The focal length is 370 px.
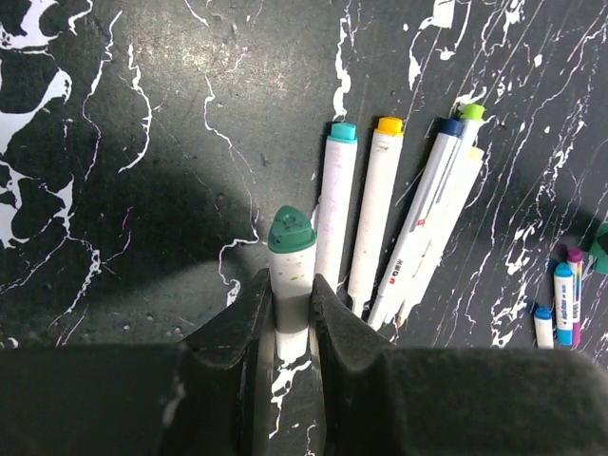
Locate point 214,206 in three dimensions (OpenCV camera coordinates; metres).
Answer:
(-0.033, -0.009, 0.148)

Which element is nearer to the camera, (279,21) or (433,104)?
(279,21)

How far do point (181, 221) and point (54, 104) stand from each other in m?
0.056

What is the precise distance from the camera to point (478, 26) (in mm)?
175

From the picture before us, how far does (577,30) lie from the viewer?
20.8 cm

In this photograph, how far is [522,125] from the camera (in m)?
0.219

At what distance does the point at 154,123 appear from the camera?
126 millimetres

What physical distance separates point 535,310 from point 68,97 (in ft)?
1.222

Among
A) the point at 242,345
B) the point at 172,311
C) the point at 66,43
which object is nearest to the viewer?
the point at 242,345

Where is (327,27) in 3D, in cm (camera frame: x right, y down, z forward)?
(1.1, -7.7, 14.1)

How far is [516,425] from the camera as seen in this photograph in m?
0.029

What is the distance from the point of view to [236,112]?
13.8 centimetres

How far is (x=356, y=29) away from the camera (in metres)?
0.147

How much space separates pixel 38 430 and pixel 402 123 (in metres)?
0.162

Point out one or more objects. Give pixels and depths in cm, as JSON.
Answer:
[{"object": "white marker barrel", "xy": [290, 272], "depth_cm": 11.6}]

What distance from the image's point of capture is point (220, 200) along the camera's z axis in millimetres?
149

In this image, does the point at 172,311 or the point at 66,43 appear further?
the point at 172,311
